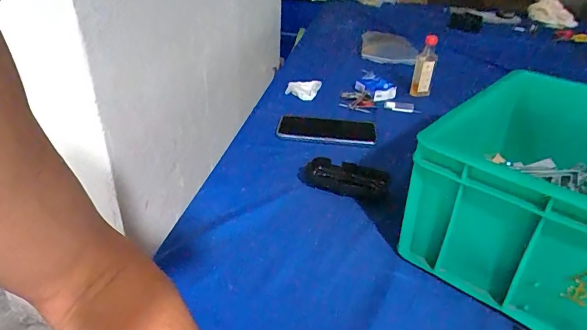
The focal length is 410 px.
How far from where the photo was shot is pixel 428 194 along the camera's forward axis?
1.316ft

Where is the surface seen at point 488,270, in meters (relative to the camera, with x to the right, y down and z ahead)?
(0.192, 0.104, 0.402)

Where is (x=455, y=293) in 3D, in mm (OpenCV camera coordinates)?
(159, 127, 402)

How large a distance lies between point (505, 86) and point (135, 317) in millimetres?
503

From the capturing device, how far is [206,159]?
4.097ft

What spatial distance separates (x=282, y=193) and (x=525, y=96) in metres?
0.335

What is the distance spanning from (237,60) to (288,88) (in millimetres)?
520

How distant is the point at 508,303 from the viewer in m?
0.386

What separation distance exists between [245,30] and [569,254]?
1024 mm

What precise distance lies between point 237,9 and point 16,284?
1.021 metres

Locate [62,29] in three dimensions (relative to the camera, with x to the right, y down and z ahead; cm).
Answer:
(-35.9, -21.2, 63.6)

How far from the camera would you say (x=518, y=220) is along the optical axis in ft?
1.147

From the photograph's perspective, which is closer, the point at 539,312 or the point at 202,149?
the point at 539,312

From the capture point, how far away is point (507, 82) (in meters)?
0.539

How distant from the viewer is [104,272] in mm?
292

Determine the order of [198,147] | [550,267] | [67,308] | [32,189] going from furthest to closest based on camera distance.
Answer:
[198,147] → [550,267] → [67,308] → [32,189]

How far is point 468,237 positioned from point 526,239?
0.054m

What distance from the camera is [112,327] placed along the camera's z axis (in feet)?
0.919

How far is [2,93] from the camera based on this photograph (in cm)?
21.9

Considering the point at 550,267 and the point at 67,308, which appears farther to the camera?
the point at 550,267

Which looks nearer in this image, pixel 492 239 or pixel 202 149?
pixel 492 239

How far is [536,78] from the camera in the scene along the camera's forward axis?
50.9 centimetres

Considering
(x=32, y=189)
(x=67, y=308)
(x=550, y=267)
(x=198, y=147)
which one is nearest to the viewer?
(x=32, y=189)
